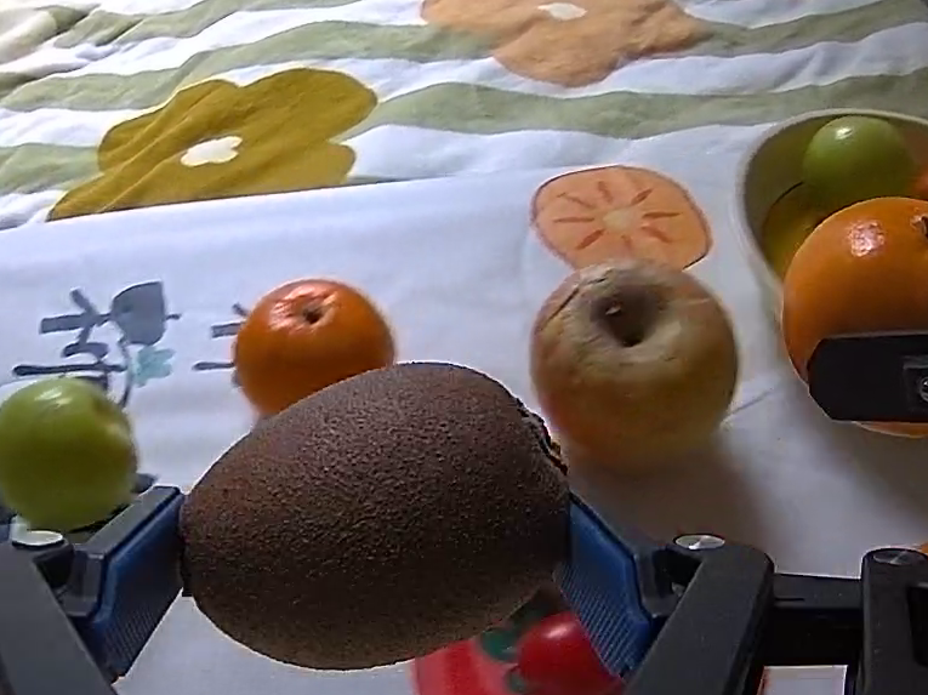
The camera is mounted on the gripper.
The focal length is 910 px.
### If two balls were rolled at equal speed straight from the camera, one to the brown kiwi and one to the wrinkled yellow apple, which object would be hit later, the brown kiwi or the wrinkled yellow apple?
the wrinkled yellow apple

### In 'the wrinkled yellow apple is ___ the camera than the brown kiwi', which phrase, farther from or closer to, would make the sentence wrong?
closer to

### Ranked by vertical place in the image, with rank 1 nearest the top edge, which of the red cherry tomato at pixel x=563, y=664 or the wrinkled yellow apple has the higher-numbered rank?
the red cherry tomato

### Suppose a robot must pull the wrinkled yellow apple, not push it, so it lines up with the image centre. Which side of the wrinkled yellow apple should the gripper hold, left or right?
left

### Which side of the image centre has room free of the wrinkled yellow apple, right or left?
left

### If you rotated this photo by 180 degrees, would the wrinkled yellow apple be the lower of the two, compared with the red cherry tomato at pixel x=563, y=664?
yes

